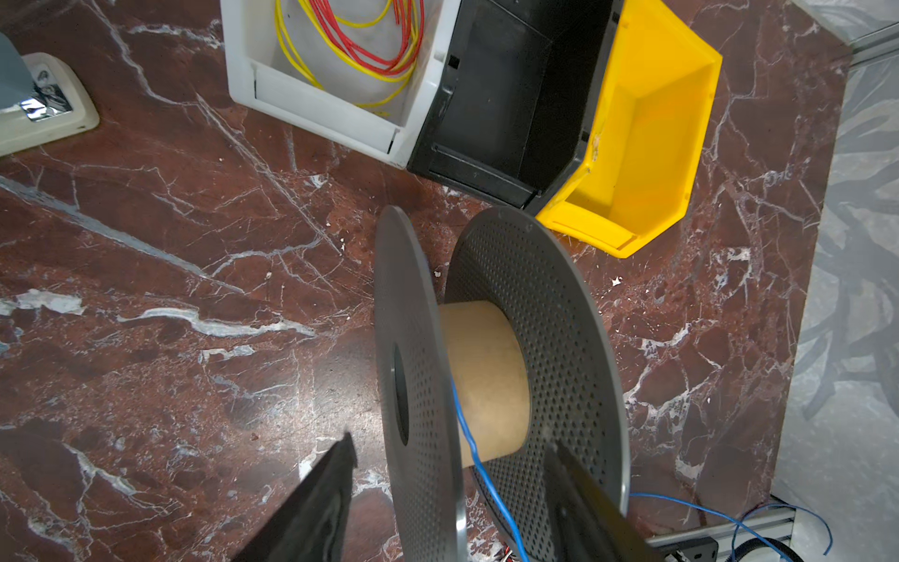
Which side should the gripper move toward to increase its distance from the white bin seen at [267, 85]?
(A) right (B) left
A

Can you say whether the black bin seen at [501, 145] must move left to come in line with the gripper, which is not moving?
(A) Yes (B) No
A

To get to the black bin seen at [501, 145], which way along the depth axis does the white bin seen at [267, 85] move, closer to the camera or farther from it?
(A) farther (B) closer
A

